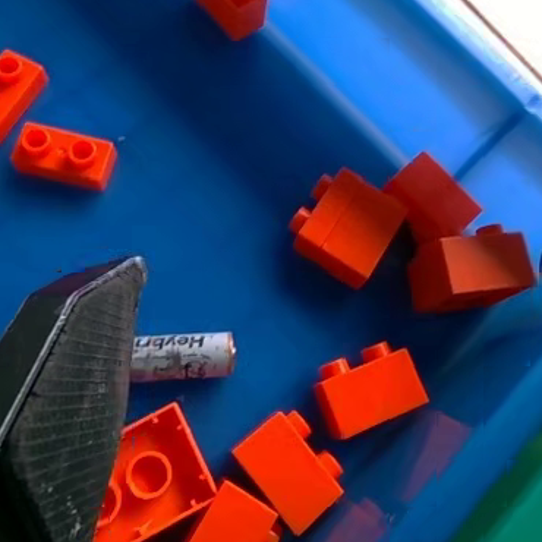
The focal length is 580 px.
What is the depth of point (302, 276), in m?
0.205
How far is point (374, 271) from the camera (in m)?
0.209
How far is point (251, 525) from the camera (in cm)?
16.0
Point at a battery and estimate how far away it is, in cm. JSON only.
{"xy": [164, 358], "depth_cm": 17.6}
